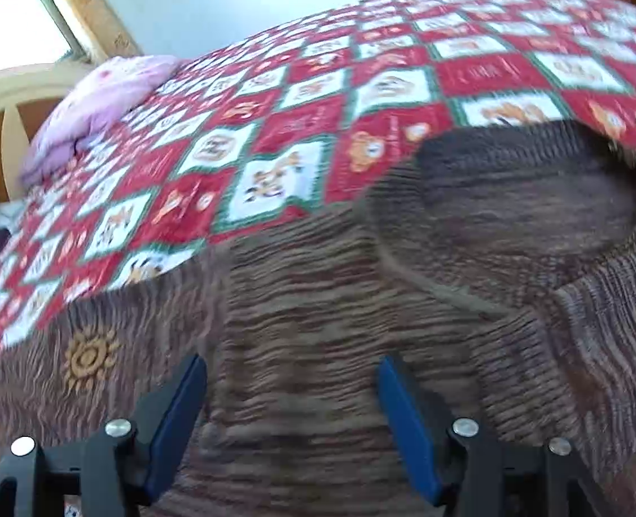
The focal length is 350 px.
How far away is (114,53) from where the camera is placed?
121.5cm

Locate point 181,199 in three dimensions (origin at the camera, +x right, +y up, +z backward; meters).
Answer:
(-0.125, 0.056, -0.298)

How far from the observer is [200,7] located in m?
1.536

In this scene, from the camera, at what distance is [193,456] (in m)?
0.118

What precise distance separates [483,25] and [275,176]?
387 mm

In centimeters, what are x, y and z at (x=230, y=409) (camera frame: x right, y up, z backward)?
(-3.5, -6.1, -12.7)

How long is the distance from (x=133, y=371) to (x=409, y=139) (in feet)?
0.756

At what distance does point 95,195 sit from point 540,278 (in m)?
0.512

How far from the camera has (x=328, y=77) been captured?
38.5 centimetres

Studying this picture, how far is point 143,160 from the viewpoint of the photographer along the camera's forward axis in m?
0.410

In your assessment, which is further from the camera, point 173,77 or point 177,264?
point 173,77

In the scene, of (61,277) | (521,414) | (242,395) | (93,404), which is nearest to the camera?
(521,414)

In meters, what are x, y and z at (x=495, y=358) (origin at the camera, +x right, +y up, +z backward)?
(0.061, -0.033, -0.102)

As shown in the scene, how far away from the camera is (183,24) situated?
1.608 meters

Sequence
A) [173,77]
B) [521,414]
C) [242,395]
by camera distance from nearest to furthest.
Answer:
1. [521,414]
2. [242,395]
3. [173,77]

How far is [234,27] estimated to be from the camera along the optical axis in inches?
64.46

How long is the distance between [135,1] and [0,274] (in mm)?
1980

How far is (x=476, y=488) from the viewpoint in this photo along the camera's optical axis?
5.1cm

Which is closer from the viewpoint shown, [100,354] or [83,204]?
[100,354]

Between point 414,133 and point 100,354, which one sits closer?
point 100,354

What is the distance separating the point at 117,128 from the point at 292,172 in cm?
75.0

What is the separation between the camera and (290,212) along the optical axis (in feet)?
0.734

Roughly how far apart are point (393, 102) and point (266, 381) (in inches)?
9.50
